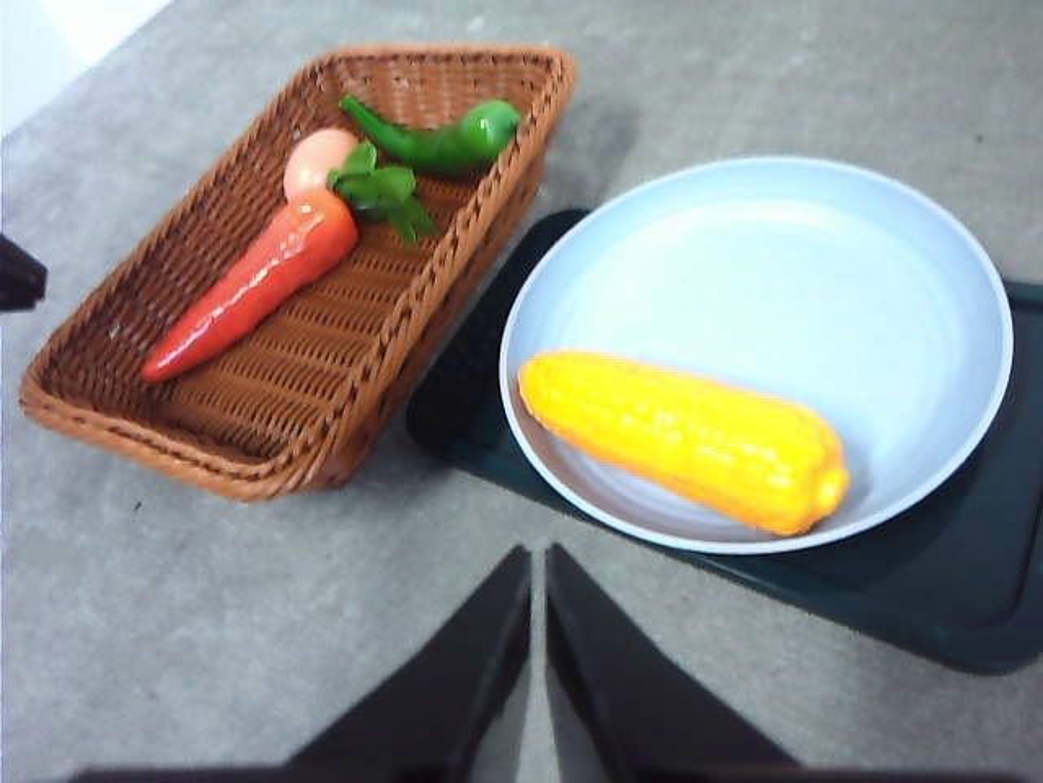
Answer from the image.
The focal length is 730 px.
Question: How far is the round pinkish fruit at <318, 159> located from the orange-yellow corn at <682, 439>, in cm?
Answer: ~27.8 cm

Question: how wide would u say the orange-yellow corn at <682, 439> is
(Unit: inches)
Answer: ~1.7 in

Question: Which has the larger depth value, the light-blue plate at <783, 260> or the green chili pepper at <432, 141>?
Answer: the green chili pepper

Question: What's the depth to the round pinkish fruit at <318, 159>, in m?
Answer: ~0.417 m

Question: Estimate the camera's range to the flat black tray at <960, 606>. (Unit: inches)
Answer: ~9.5 in

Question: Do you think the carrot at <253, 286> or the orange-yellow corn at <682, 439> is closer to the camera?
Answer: the orange-yellow corn

